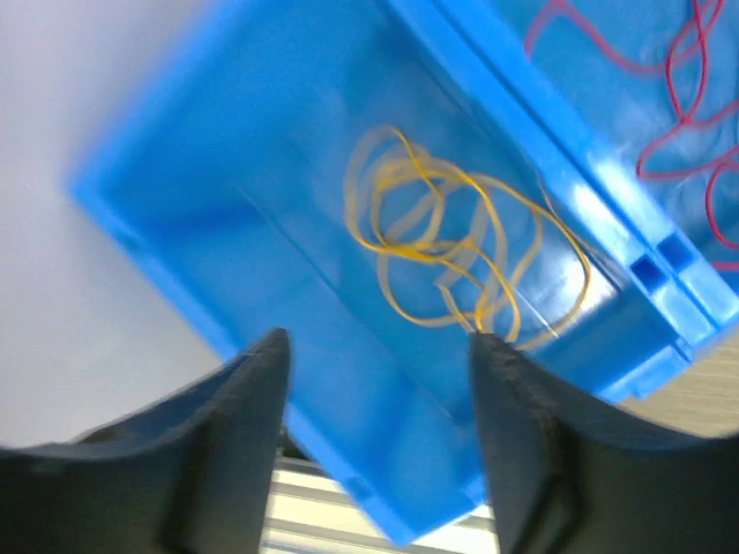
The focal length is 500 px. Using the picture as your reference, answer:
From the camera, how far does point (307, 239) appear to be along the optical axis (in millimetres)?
305

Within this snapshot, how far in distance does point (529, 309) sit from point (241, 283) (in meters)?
0.158

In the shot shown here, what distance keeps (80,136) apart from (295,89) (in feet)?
0.322

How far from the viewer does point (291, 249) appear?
0.981 ft

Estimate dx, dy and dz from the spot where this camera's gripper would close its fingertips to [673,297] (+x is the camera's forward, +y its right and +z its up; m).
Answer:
(0.012, 0.097, 0.012)

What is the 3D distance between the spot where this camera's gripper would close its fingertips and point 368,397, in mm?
113

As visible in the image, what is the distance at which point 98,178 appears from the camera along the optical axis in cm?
20.1

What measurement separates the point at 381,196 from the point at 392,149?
0.089ft

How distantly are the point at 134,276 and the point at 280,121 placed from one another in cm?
10.8

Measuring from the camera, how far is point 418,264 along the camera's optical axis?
29.2 centimetres

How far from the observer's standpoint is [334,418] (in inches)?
8.62

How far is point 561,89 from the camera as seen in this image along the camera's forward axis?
251 mm

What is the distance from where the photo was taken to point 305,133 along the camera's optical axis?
28.8cm

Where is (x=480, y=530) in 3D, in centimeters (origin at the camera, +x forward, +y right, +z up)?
(32.0, 7.3, -16.6)

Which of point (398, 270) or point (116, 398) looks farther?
point (398, 270)

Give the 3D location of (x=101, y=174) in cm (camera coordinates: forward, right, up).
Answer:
(20.1, -10.5, 4.0)

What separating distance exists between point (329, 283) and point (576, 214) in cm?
17.3

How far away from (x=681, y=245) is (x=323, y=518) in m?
0.292

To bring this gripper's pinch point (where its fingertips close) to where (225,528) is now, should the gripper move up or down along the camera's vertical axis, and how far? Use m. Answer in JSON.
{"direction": "down", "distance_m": 0.024}

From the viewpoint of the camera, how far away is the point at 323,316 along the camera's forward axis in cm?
27.6

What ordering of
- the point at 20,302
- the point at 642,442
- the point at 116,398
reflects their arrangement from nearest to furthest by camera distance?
1. the point at 642,442
2. the point at 20,302
3. the point at 116,398

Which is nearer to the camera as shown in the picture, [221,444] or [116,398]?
[221,444]

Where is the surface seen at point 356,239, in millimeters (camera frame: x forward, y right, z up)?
(298, -7, 22)

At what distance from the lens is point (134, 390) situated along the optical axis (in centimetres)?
26.1

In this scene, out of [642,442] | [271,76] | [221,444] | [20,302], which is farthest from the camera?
[271,76]

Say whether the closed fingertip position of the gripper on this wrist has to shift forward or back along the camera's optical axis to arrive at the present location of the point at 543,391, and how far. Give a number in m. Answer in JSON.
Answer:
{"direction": "back", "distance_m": 0.057}

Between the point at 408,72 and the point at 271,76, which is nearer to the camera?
the point at 271,76
